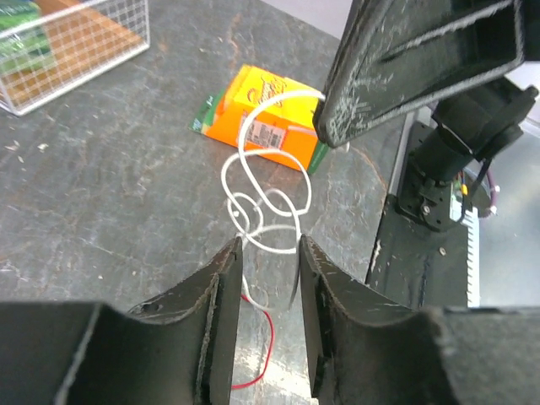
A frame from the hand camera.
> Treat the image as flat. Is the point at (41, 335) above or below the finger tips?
In the image, the point at (41, 335) is below the finger tips.
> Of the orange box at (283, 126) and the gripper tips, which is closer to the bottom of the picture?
The gripper tips are closer to the bottom edge than the orange box at (283, 126).
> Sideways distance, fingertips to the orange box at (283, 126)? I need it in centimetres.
Around 1.3 centimetres right.
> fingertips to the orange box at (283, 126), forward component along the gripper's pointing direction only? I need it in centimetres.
Still 20.9 centimetres.
